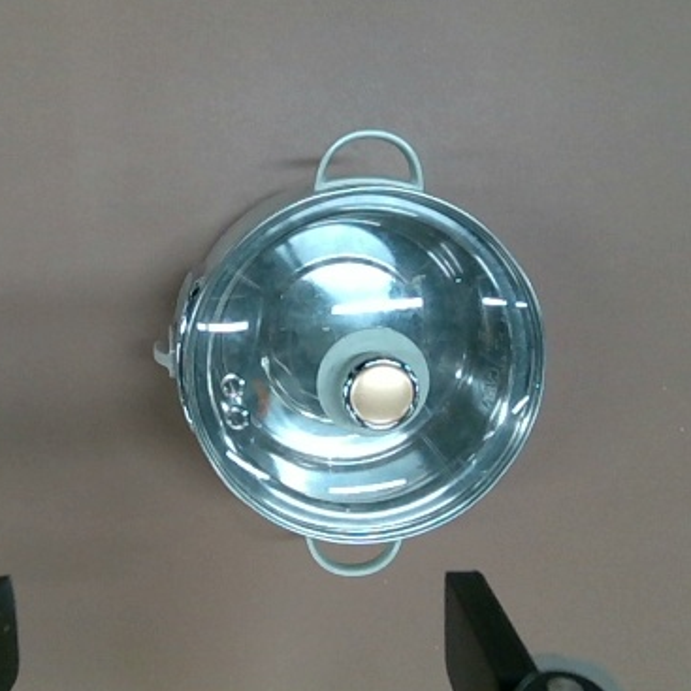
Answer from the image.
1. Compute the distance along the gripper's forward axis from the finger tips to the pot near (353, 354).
28.4 cm in the pointing direction.
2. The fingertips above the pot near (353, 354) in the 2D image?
No.
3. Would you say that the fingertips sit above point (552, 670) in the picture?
Yes.
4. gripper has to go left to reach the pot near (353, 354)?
No.
